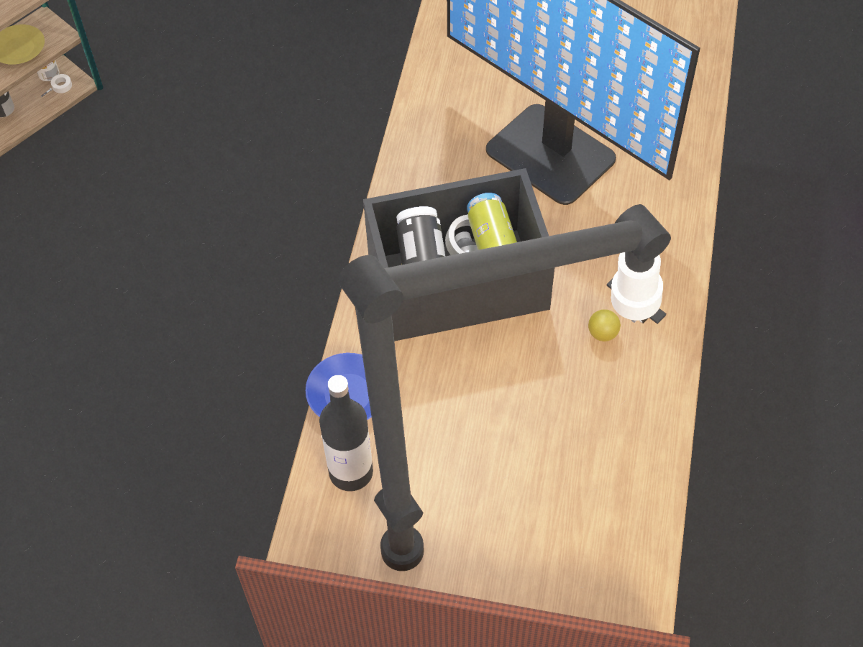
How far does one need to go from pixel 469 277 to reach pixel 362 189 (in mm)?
2142

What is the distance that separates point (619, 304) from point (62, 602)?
173.8cm

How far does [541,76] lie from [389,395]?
986mm

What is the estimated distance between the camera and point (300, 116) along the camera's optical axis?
3852 mm

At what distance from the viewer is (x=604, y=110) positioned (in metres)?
2.419

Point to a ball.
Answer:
[604, 325]

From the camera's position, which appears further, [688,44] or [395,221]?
[395,221]

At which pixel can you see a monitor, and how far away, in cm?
[582,82], 240.9 cm

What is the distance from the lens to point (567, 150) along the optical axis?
2.630 metres

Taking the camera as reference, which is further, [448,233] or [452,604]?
[448,233]

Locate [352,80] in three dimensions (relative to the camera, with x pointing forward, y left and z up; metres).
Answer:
(3.924, 0.233, 0.714)

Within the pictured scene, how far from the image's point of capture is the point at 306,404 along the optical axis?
3346 millimetres

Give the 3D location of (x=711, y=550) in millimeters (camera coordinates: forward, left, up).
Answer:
(3121, -654, -529)

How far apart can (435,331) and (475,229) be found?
0.202 m

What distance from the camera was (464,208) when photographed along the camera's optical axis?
96.58 inches

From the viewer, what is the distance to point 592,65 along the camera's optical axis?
2355 mm

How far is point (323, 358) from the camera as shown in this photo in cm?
240.6

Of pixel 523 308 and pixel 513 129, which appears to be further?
pixel 513 129

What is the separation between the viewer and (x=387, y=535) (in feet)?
7.162
